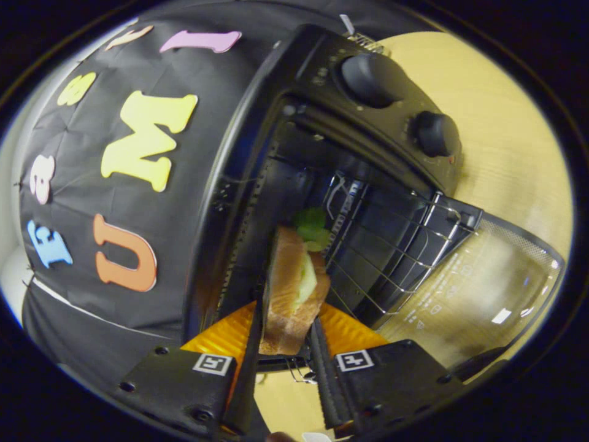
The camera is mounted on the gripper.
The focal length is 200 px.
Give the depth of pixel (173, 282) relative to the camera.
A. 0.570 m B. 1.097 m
A. 0.570 m
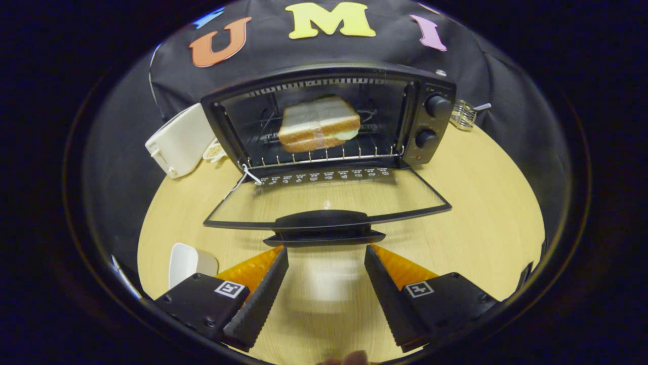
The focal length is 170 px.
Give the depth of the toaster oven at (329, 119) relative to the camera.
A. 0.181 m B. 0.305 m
A. 0.181 m
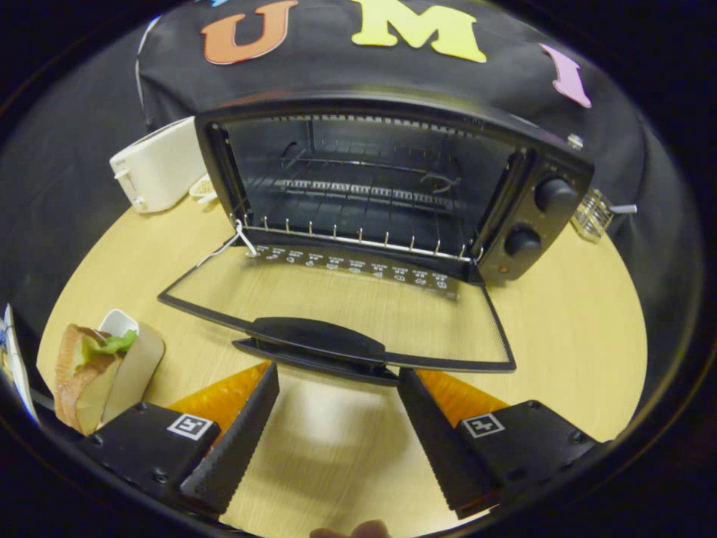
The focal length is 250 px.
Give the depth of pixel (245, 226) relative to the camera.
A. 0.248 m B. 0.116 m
A. 0.248 m
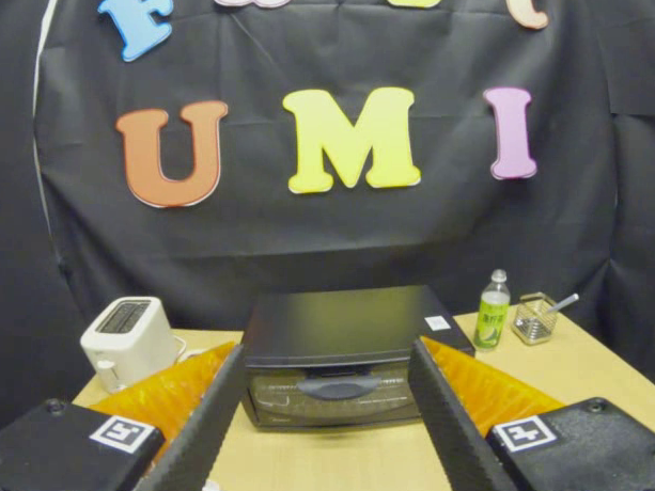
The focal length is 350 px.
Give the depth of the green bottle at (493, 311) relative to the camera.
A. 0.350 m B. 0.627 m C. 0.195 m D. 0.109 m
B. 0.627 m
